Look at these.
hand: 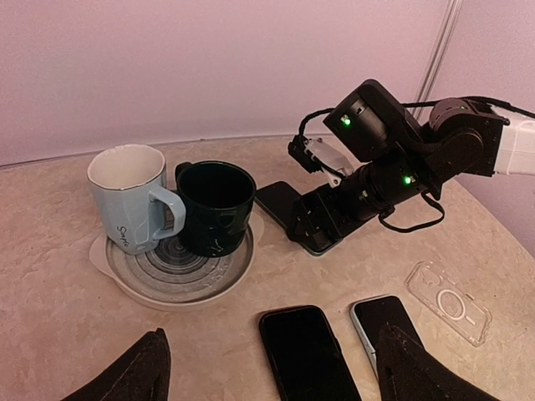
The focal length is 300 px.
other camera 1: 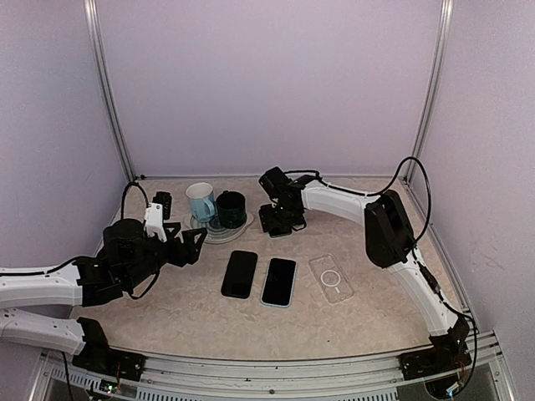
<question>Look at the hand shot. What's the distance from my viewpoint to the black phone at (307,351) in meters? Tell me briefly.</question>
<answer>0.277 m from the camera.</answer>
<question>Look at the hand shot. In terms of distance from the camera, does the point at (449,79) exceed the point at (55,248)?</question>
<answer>Yep.</answer>
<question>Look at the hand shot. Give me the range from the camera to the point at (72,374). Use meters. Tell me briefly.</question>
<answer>Approximately 0.209 m.</answer>
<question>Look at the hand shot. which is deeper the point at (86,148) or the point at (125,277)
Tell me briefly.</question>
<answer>The point at (86,148) is farther.</answer>
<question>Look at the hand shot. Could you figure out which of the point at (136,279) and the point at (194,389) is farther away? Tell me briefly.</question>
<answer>The point at (136,279) is farther.</answer>
